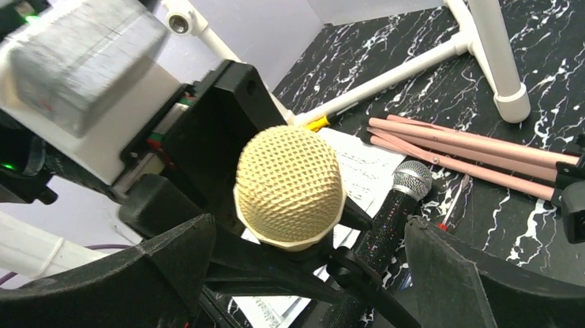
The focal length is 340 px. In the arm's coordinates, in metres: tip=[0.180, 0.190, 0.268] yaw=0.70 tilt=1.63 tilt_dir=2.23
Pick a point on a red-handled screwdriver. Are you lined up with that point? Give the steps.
Red-handled screwdriver: at (467, 178)
Where the gripper would land if lowered vertically: (307, 222)
Offset right in the picture: about 0.054 m
Offset up in the picture: about 0.203 m
Picture right, in the arm's axes = (cos(yaw), sin(yaw)) = (cos(0.70), sin(0.70)) = (0.765, 0.644)
Picture up, in the arm's axes = (-sin(yaw), cos(yaw)) = (-0.644, 0.765)
Move = offset right * picture right + offset up * picture up = 0.054 * (0.765, 0.644) + 0.203 * (-0.644, 0.765) = (-0.089, 0.190) m
Goal = tip + move = (0.180, 0.190) + (-0.089, 0.190) = (0.091, 0.380) m
Length of the move = sqrt((-0.089)^2 + 0.190^2) = 0.210 m
Lined up (within 0.02 m)? 0.210 >= 0.02, so no
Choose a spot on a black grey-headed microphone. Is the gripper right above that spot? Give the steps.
Black grey-headed microphone: at (376, 245)
Where the gripper would land if lowered vertically: (307, 222)
Offset right in the picture: about -0.066 m (as if seen from straight overhead; perspective puts the point's pixel right of the landing spot)
Offset up in the picture: about 0.134 m (as if seen from straight overhead; perspective puts the point's pixel below the landing spot)
Picture right, in the arm's axes = (cos(yaw), sin(yaw)) = (cos(0.70), sin(0.70)) = (0.765, 0.644)
Picture up, in the arm's axes = (-sin(yaw), cos(yaw)) = (-0.644, 0.765)
Move = offset right * picture right + offset up * picture up = -0.066 * (0.765, 0.644) + 0.134 * (-0.644, 0.765) = (-0.137, 0.060) m
Goal = tip + move = (0.180, 0.190) + (-0.137, 0.060) = (0.043, 0.250) m
Length of the move = sqrt((-0.137)^2 + 0.060^2) = 0.150 m
Lined up (within 0.02 m)? 0.150 >= 0.02, so no
